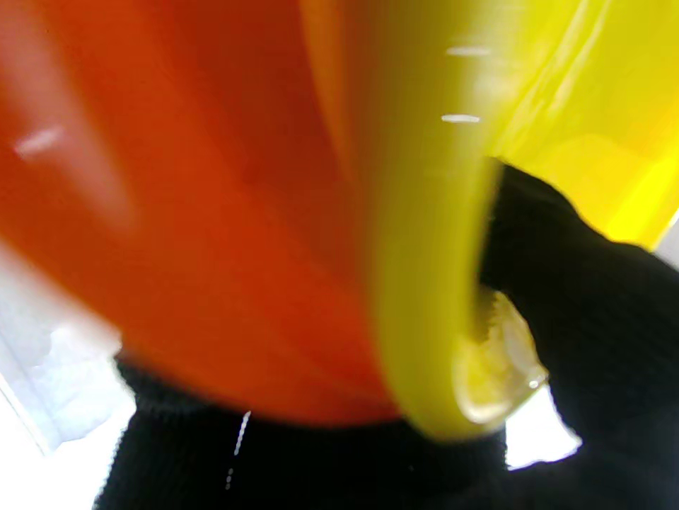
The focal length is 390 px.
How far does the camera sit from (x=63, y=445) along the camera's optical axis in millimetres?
595

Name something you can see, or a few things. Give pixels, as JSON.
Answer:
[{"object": "orange bowl", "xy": [158, 212]}, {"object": "yellow bowl", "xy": [561, 93]}]

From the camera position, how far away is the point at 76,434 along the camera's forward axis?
1.938 feet

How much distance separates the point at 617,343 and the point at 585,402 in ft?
0.034

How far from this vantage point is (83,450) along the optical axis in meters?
0.603

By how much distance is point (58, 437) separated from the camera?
0.584 metres

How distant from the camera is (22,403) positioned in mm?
533

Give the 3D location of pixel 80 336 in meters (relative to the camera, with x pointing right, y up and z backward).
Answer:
(-0.323, -0.102, -0.502)

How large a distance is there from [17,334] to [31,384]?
0.089 meters

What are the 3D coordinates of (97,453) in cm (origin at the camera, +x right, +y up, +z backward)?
(-37.0, -30.5, -61.2)

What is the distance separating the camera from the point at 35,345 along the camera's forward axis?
1.612 feet

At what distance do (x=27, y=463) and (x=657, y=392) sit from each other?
79.4 centimetres

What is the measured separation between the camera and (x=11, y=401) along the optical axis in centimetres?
52.6

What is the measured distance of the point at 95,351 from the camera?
1.706 feet
